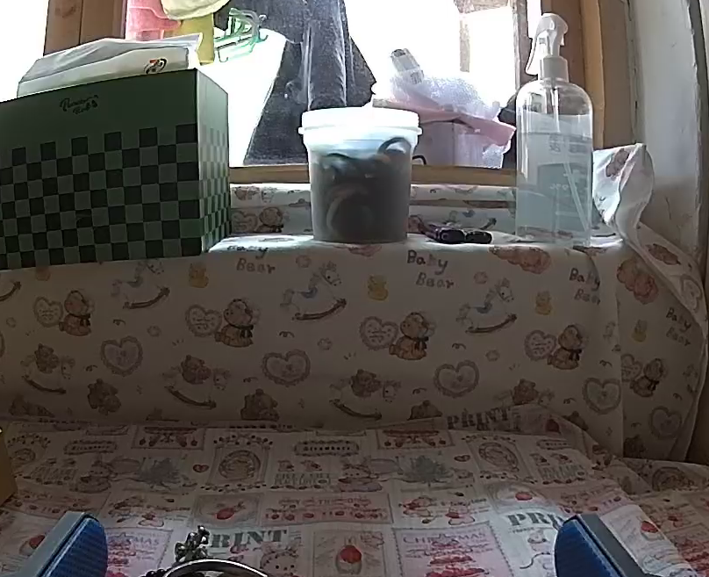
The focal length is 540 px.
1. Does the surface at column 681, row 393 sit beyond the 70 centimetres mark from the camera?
nope
